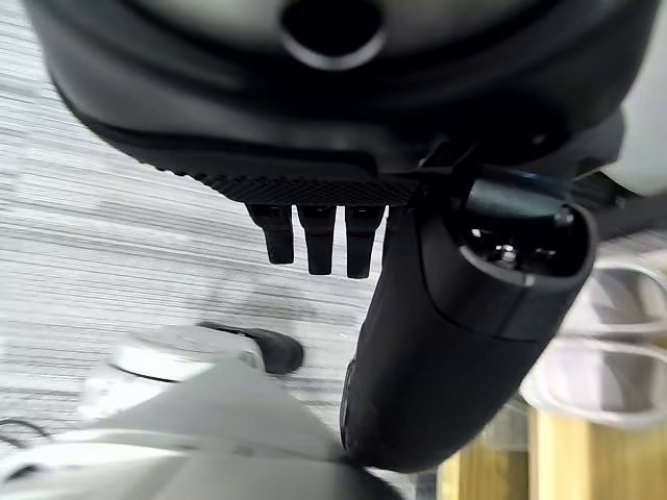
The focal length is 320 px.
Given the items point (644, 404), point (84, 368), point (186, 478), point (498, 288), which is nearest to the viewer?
point (498, 288)

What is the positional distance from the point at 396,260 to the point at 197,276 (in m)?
0.49

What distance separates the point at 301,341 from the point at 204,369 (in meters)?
0.34

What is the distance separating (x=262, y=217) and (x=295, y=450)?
0.09 metres

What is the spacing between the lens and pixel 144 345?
0.730ft

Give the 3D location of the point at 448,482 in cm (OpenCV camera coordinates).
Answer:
(14.4, 32.1, 46.1)

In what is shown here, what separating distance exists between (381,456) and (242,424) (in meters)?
0.06

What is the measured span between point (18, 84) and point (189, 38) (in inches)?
25.55

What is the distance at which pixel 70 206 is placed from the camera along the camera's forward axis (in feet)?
1.47

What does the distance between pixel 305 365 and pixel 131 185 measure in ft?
1.26

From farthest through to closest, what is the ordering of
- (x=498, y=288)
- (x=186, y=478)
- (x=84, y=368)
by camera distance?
(x=84, y=368), (x=186, y=478), (x=498, y=288)

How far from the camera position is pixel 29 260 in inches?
16.93

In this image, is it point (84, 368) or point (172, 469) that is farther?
point (84, 368)

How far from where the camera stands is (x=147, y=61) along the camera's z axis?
4.3 centimetres

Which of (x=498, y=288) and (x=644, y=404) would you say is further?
(x=644, y=404)

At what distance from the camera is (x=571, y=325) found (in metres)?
0.30

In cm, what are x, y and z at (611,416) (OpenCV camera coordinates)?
(25.0, 14.7, 30.1)

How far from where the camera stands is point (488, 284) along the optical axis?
48 mm

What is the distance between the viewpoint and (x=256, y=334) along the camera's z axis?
483 millimetres

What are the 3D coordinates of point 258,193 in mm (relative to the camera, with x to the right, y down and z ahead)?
(-25, -19, 89)

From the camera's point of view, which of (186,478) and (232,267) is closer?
(186,478)

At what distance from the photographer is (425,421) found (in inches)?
2.67

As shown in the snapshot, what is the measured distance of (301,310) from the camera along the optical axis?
52.1 centimetres
